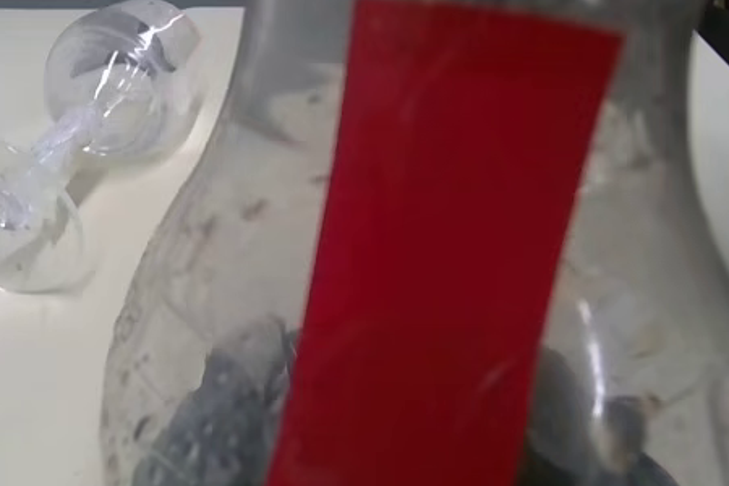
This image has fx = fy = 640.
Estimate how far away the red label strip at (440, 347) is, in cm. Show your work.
Physical size ~ 4.0 cm
Edges: (305, 322), (534, 365)
Size in pixels = sqrt((534 - 305)**2 + (365 - 322)**2) = 233 px
Depth = focal length * physical size / size in pixels = 640 * 4.0 / 233 = 11.0 cm
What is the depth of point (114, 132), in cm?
32.7
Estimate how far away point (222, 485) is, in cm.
8.7
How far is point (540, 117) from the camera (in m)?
0.113
